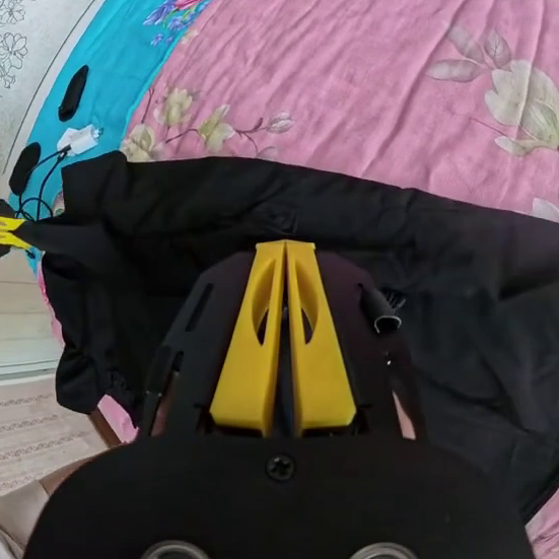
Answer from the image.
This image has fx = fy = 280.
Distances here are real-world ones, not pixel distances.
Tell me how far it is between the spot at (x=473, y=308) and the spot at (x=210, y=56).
approx. 46.2 centimetres
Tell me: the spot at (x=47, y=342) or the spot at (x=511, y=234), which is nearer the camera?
the spot at (x=511, y=234)
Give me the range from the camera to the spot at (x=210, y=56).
approx. 33.2 centimetres
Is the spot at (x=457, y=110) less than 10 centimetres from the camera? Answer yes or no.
no
